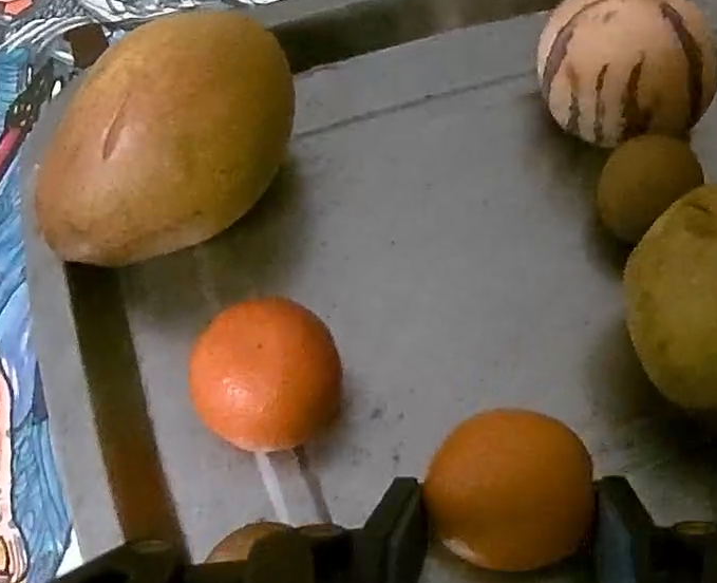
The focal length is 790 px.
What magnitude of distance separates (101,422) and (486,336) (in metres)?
0.095

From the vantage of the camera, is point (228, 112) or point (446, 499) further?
point (228, 112)

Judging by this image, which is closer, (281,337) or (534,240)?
(281,337)

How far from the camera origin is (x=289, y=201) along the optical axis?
0.687 feet

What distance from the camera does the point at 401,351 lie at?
189 millimetres

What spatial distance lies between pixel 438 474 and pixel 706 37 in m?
0.134

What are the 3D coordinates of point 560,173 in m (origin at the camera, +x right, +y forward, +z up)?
(0.055, 0.209, 0.033)

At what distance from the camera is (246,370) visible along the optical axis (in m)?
0.162

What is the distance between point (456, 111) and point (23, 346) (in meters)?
0.138

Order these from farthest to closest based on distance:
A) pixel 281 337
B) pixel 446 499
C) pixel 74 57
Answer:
pixel 74 57
pixel 281 337
pixel 446 499

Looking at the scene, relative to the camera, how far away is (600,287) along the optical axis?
194 millimetres

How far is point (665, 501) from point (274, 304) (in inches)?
3.96

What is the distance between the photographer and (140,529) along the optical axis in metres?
0.164

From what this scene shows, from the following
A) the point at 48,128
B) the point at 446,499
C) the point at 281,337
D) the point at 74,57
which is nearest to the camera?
the point at 446,499

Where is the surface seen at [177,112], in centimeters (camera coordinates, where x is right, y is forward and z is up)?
(-4.1, 16.9, 3.9)

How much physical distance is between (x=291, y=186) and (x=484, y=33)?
0.080 meters

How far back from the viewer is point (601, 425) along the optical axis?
0.583 ft

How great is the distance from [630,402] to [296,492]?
83 millimetres

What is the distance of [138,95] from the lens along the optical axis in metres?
0.168

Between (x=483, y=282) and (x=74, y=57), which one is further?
(x=74, y=57)

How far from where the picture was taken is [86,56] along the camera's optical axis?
0.764 feet

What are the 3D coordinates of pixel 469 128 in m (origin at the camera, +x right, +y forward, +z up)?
(0.031, 0.217, 0.046)

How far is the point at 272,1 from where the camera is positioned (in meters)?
0.227
